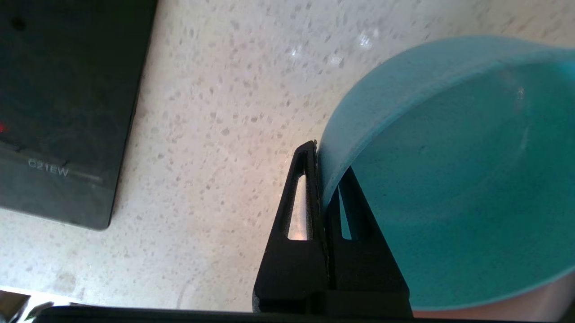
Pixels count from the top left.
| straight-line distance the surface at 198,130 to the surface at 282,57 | 6.7 centimetres. |
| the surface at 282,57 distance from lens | 16.1 centimetres. |
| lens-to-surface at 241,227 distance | 22.3 centimetres. |
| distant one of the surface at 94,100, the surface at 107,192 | The surface at 107,192. |
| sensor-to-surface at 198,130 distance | 17.9 centimetres. |
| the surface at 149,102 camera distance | 16.7 centimetres. |
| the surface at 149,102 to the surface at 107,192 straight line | 7.0 centimetres. |
